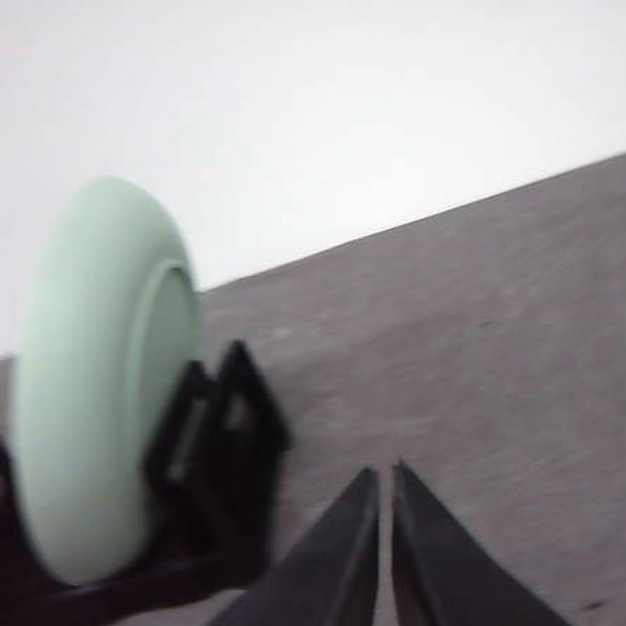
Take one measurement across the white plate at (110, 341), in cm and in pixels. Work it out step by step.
Real span ≈ 17.3 cm
Edge pixels: (53, 573), (147, 195)
Span in pixels = √((147 - 53)² + (573 - 195)²) = 390 px
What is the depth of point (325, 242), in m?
0.724
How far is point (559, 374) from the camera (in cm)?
37.8
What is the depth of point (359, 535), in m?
0.095
